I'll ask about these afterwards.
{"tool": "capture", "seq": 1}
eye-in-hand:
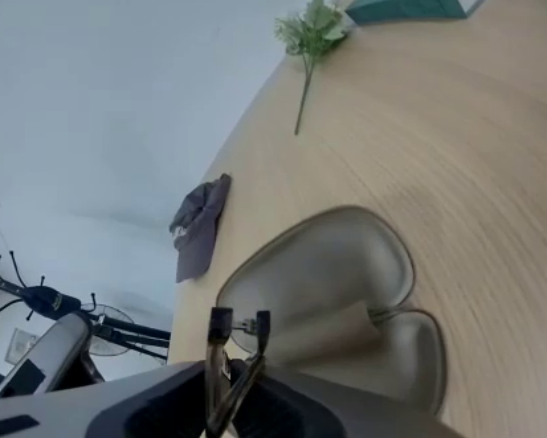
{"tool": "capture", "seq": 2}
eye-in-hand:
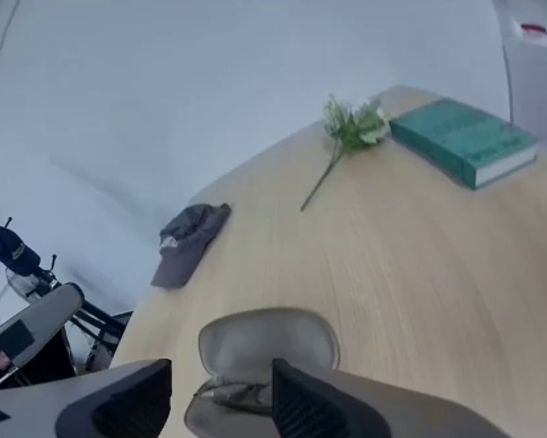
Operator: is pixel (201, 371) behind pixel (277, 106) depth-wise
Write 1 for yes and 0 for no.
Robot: 0
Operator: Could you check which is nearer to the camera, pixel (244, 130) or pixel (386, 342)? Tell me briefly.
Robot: Pixel (386, 342) is closest.
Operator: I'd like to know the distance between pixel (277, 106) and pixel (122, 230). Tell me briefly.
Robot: Around 50.2 inches.
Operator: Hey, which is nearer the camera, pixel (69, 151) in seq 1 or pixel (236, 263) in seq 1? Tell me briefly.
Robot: Pixel (236, 263) in seq 1 is closer.
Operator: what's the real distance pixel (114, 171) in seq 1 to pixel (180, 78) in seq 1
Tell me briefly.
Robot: Looks like 22.7 inches.
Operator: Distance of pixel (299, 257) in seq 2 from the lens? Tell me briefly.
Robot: 13.2 inches or so.
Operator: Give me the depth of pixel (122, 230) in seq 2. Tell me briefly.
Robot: 46.8 inches, roughly.
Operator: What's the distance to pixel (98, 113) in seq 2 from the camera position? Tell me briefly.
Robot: Roughly 29.0 inches.
